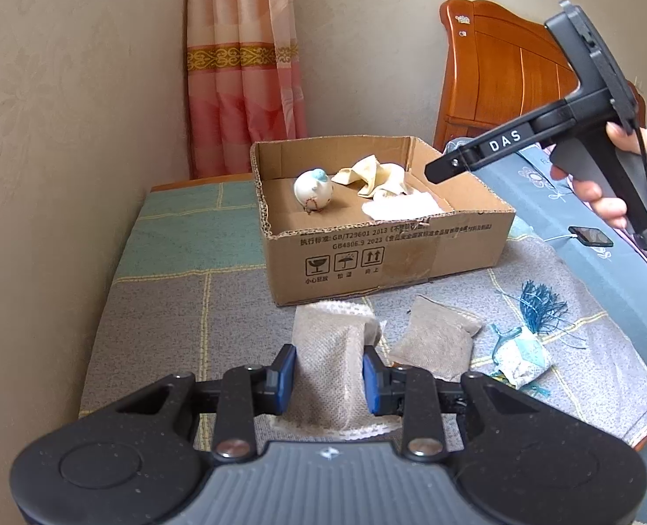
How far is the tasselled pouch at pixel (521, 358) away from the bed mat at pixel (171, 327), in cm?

Roughly 30.3 centimetres in a straight line.

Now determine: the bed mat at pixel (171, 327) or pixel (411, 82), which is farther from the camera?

pixel (411, 82)

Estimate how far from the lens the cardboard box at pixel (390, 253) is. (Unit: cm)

Roughly 28.2 centimetres.

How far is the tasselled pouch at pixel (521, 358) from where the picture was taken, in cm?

Approximately 22.4 centimetres.

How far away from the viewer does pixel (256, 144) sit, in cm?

Roughly 42.7 centimetres from the viewpoint.

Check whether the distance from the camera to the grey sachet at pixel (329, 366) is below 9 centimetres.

no

